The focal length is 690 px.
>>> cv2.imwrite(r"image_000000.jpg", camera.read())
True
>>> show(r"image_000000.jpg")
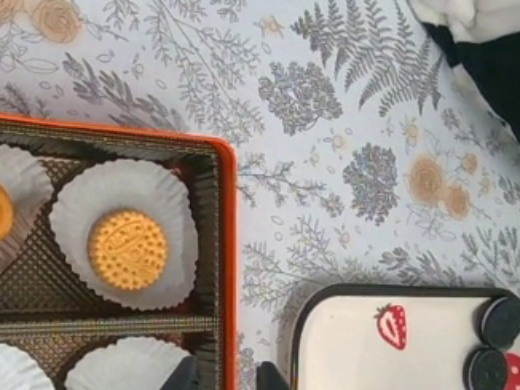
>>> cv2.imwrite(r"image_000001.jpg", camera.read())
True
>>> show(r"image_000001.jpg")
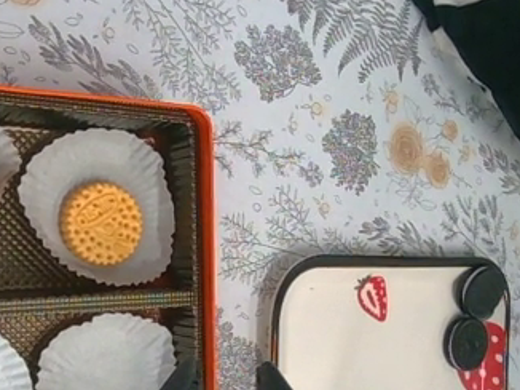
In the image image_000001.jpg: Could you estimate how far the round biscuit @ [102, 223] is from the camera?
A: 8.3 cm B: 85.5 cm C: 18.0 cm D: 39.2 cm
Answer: D
